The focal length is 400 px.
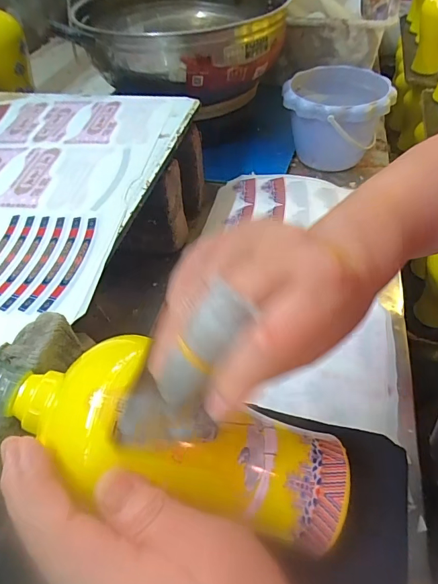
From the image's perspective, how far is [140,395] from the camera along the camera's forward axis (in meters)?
0.200

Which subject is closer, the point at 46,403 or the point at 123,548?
the point at 123,548

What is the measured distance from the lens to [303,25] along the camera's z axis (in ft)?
2.501

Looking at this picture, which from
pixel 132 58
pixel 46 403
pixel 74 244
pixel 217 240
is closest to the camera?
pixel 217 240

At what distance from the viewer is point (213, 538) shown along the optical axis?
181mm

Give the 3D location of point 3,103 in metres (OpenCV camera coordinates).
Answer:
(-0.299, -0.263, 0.557)

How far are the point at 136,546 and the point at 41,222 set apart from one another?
0.963ft

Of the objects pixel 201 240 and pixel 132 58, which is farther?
pixel 132 58

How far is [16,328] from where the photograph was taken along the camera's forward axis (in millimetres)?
292

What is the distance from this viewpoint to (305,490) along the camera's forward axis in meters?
0.221

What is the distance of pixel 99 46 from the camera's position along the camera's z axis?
525 millimetres

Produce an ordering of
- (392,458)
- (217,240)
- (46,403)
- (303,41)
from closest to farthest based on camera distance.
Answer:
(217,240), (46,403), (392,458), (303,41)

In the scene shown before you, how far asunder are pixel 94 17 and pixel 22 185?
1.866 ft

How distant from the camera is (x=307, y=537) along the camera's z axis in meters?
0.223

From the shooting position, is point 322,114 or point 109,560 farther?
point 322,114

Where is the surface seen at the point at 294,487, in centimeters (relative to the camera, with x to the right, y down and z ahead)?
(4.1, 10.7, 22.1)

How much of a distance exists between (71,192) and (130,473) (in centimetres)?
29.4

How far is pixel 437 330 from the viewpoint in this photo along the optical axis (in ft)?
2.589

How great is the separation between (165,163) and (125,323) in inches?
7.20

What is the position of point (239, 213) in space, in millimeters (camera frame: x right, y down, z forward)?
(30, -113, 575)

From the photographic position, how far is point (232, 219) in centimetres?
56.7

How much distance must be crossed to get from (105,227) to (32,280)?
0.252ft

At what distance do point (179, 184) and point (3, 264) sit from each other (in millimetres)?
225
